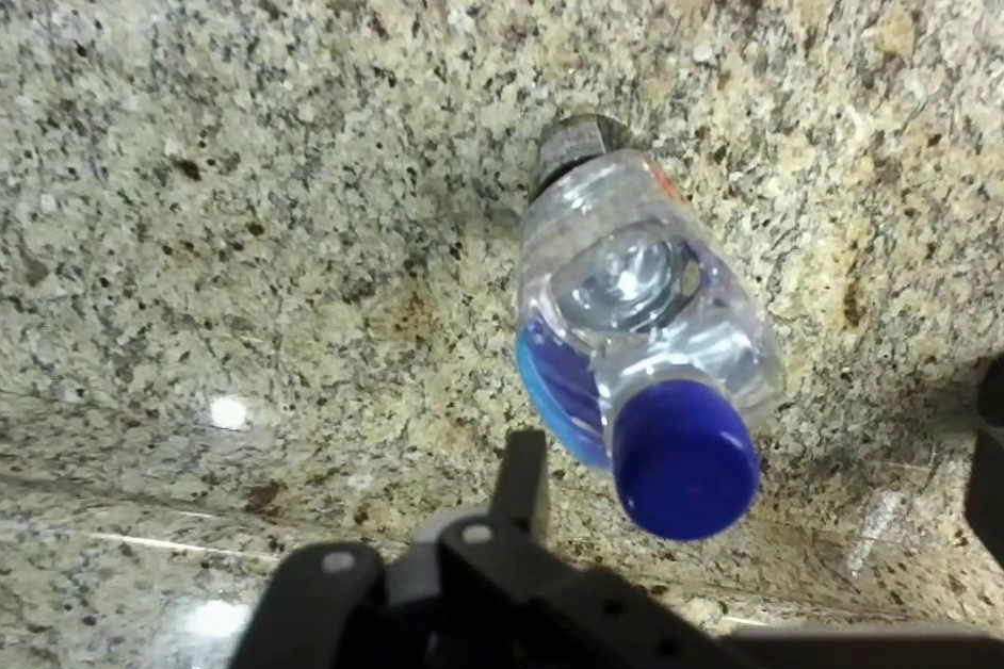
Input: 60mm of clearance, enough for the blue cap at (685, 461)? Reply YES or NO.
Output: YES
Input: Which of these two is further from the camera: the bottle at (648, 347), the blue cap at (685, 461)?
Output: the bottle
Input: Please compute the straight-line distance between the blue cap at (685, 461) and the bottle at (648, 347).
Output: approximately 41mm
